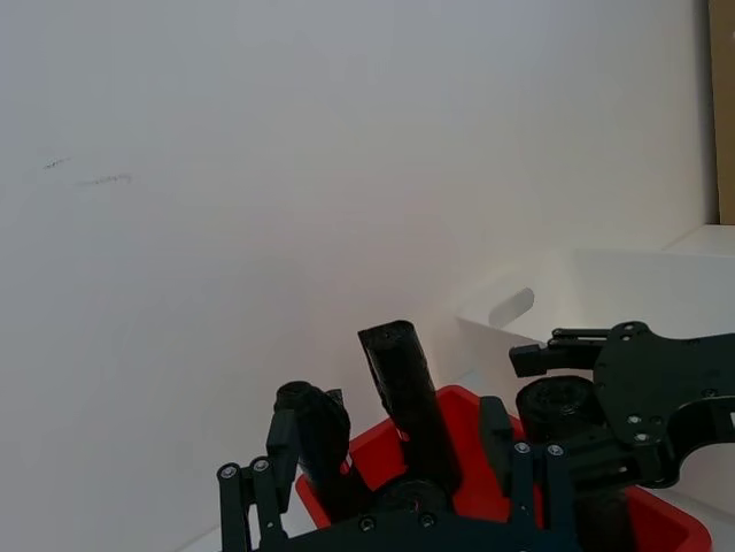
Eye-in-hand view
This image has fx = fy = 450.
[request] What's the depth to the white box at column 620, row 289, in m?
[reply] 0.522m.
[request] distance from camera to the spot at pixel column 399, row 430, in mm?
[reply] 394mm.
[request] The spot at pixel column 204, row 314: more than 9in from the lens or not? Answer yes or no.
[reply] Yes.
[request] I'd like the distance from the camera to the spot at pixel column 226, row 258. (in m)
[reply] 0.432m.
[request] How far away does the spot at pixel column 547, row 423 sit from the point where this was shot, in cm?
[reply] 23.7cm.
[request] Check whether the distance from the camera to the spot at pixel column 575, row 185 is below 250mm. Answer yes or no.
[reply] No.
